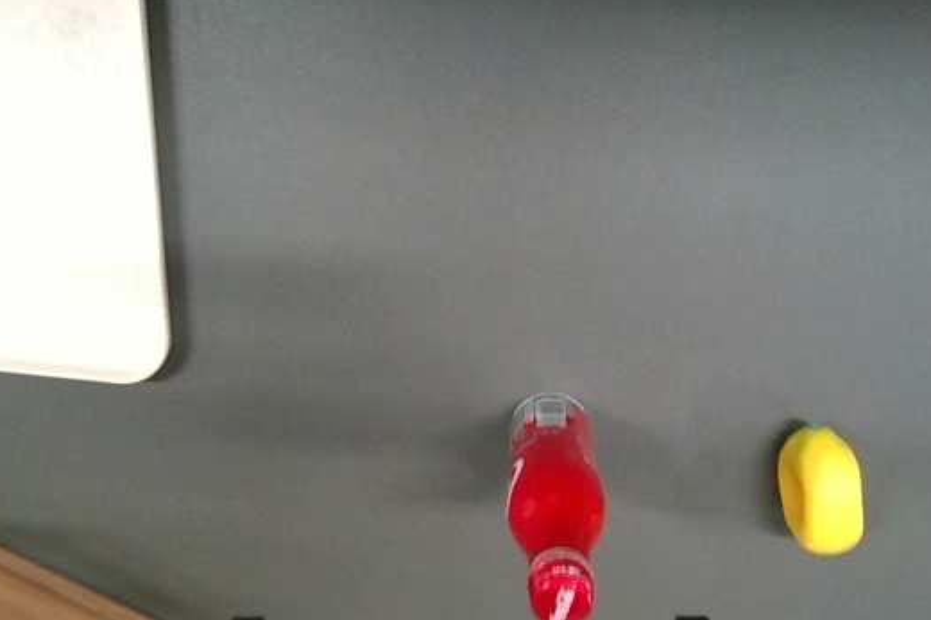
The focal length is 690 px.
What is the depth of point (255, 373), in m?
0.449
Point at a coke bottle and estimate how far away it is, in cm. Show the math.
Location: (555, 499)
Opposite edges: (507, 511), (604, 511)
Apparent size = 604 - 507 = 97 px
Actual size ≈ 4.8 cm
Distance from the camera = focal length × actual size / apparent size = 690 × 4.8 / 97 = 34.1 cm
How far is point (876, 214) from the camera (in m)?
0.407
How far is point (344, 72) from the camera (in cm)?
38.4
